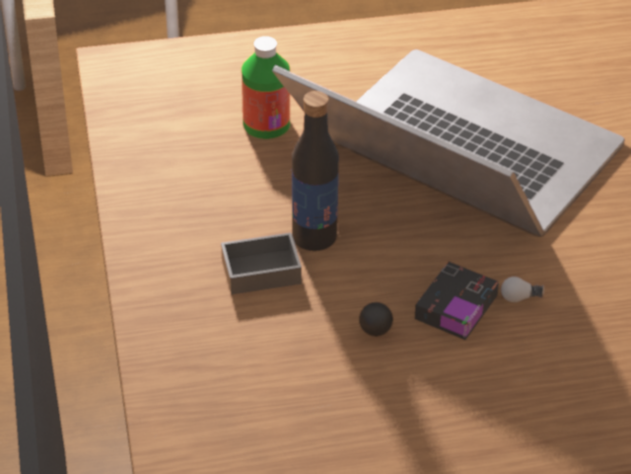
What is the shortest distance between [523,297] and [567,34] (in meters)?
0.586

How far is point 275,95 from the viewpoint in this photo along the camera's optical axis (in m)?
2.345

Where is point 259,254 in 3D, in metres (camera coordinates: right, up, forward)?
(-0.073, -0.022, 2.222)

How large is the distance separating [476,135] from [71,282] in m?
1.354

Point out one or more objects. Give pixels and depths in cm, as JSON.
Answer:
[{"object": "tray", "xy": [261, 263], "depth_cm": 221.0}, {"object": "box", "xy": [456, 300], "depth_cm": 212.9}]

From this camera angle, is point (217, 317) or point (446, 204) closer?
point (217, 317)

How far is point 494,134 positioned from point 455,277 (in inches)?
12.13

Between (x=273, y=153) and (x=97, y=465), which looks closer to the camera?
(x=273, y=153)

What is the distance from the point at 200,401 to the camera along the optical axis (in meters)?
2.042

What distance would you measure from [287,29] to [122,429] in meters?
0.985

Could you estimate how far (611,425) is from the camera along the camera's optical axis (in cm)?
202.1

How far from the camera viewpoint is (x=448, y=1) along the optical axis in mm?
4228

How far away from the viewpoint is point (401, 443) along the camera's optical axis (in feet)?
6.553

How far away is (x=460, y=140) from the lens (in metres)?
2.376

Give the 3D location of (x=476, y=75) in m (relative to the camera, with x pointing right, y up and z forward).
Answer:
(0.235, 0.235, 2.485)

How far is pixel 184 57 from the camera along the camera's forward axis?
252.9 centimetres

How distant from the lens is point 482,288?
214.5 cm

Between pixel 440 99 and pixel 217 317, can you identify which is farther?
pixel 440 99
